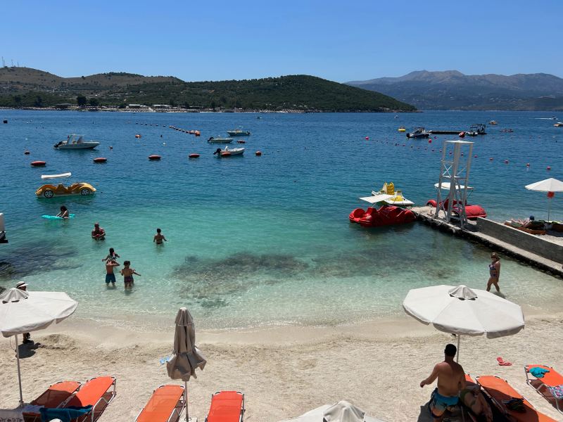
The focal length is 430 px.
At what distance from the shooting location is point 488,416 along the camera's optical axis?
24.3ft

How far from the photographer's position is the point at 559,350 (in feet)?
35.1

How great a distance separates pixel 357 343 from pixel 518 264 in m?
9.69

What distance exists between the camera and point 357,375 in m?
9.80

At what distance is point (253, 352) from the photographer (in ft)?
36.0

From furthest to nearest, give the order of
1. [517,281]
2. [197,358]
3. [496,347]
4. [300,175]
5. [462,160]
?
[462,160], [300,175], [517,281], [496,347], [197,358]

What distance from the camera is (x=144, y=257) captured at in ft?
59.9

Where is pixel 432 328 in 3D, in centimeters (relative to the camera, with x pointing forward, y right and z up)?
(1226, 435, -340)

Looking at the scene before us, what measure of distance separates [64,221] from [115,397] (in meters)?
18.0

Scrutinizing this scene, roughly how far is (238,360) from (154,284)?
6.25m

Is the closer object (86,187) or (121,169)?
(86,187)

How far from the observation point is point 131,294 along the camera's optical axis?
48.5 feet

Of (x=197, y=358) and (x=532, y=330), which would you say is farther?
(x=532, y=330)

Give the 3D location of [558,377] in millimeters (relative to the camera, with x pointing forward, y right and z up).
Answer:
(8773, 5712, -3433)

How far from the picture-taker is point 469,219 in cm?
2358

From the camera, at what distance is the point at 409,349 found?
11.0 metres

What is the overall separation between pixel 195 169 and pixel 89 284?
1218 inches

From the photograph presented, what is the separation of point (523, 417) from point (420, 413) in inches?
70.2

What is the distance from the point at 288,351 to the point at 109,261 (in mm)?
7957

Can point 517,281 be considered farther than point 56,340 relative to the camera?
Yes

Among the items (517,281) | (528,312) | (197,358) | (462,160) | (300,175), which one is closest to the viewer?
(197,358)

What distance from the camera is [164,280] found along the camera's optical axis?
15.9 meters

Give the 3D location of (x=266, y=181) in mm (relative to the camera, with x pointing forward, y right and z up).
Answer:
(39031, -1389, 2745)
